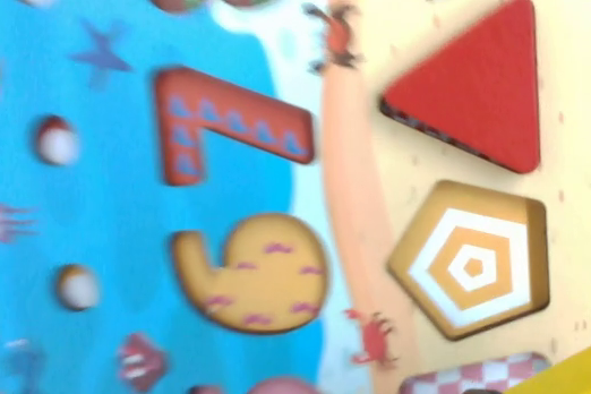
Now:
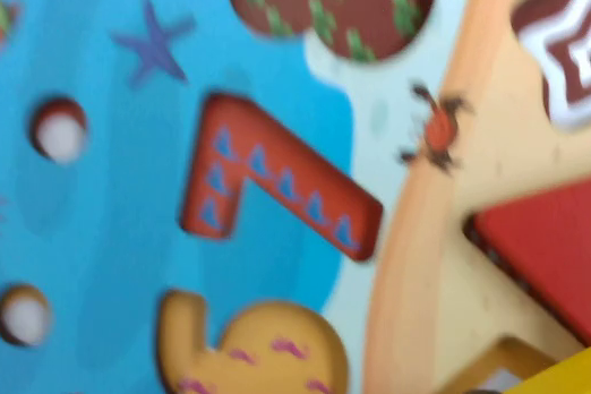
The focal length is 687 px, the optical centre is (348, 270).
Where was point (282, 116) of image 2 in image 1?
[212, 70]
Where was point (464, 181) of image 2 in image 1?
[369, 70]
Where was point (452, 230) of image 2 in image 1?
[372, 113]
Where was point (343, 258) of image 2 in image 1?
[294, 165]
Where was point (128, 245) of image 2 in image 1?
[133, 209]
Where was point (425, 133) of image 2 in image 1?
[326, 42]
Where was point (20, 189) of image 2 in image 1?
[42, 193]
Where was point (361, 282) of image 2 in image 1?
[313, 178]
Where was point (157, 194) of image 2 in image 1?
[141, 163]
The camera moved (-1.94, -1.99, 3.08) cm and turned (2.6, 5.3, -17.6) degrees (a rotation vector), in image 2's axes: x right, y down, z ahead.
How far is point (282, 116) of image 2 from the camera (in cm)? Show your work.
Same point in image 1: (212, 70)
Lens distortion: small
Without the rotation = (212, 70) rotated by (-2.6, -5.3, 17.6) degrees = (211, 58)
Shift in x = 211 - 282 = -71 px
Pixels from centre = 211 - 348 = -137 px
Depth = (focal length · move right - pixels from centre · move ahead) / shift = (687 · (-1.94) - (-137) · 3.08) / (-71) = (-1332.78 - (-421.96)) / (-71) = -910.82 / (-71) = 12.8 cm
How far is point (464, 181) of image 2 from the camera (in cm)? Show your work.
Same point in image 1: (369, 70)
Lens distortion: small
Without the rotation = (369, 70) rotated by (-2.6, -5.3, 17.6) degrees = (361, 109)
Shift in x = 361 - 464 = -103 px
Pixels from centre = 361 - 348 = 13 px
Depth = (focal length · move right - pixels from centre · move ahead) / shift = (687 · (-1.94) - 13 · 3.08) / (-103) = (-1332.78 - 40.04) / (-103) = -1372.82 / (-103) = 13.3 cm
